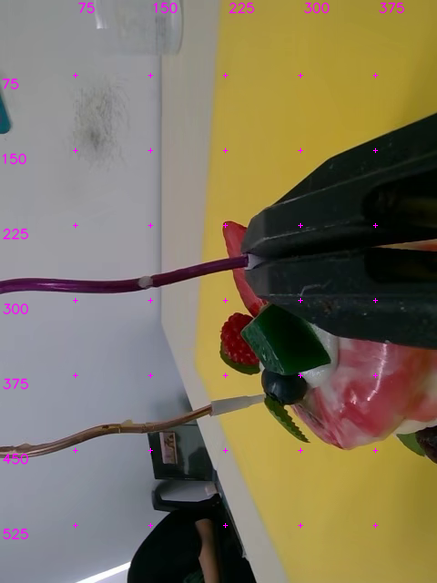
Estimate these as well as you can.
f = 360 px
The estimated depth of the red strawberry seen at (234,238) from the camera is 0.120 m.
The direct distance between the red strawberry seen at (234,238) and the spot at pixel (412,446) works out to 0.119 m.
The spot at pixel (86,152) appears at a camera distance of 0.615 m.
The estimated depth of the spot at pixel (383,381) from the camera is 0.094 m.
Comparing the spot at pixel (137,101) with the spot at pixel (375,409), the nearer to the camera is the spot at pixel (375,409).
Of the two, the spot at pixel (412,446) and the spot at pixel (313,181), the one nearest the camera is the spot at pixel (313,181).
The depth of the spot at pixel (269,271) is 0.079 m.
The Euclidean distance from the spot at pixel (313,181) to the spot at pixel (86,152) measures 0.638 m.
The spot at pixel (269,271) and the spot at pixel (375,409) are 0.054 m apart.
